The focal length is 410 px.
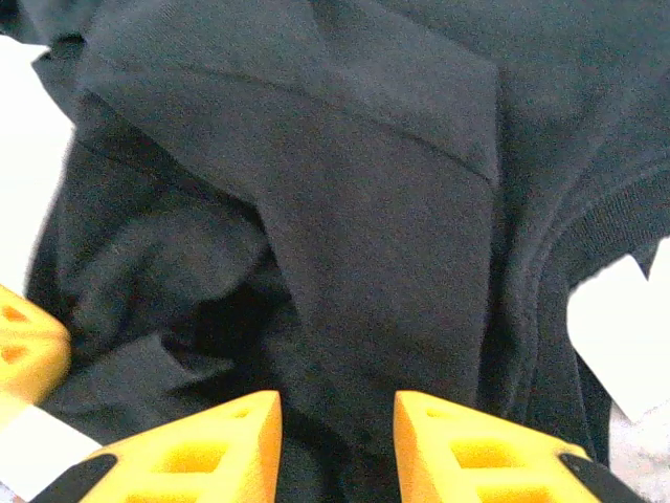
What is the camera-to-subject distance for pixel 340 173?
0.356 ft

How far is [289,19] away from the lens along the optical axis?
0.370 ft

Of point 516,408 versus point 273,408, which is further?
point 516,408

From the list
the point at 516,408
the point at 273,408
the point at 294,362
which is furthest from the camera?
the point at 294,362

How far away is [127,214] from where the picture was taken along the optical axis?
0.127 meters

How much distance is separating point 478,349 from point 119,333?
0.106 meters

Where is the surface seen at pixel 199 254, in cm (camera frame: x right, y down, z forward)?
(-4.2, -0.1, 12.6)

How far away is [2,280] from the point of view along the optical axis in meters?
0.228

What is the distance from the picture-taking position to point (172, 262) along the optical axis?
0.126 meters

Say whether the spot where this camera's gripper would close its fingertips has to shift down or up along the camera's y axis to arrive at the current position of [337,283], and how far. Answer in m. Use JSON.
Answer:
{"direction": "up", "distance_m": 0.028}

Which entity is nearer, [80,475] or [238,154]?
[80,475]

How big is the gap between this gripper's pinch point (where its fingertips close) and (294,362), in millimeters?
57

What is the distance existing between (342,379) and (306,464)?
38 mm

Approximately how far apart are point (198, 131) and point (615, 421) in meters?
0.160

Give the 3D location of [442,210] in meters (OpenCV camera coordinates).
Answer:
(0.028, -0.012, 0.108)

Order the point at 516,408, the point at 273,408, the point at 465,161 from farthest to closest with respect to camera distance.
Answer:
1. the point at 516,408
2. the point at 465,161
3. the point at 273,408

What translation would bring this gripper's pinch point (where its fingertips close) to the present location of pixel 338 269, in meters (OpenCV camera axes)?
(0.000, -0.032, 0.019)

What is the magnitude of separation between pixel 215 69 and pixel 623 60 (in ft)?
0.392

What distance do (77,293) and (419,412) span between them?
106 mm

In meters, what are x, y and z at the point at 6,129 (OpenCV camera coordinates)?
(-0.212, -0.082, 0.263)

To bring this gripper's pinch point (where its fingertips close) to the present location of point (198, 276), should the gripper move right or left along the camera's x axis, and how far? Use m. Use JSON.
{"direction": "left", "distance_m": 0.043}

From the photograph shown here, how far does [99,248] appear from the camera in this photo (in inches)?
4.94

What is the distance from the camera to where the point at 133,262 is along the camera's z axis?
12.4 centimetres

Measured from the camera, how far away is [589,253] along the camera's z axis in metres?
0.131

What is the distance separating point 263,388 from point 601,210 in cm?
12.7

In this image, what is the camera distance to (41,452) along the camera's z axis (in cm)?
19.2

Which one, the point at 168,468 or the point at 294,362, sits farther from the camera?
the point at 294,362
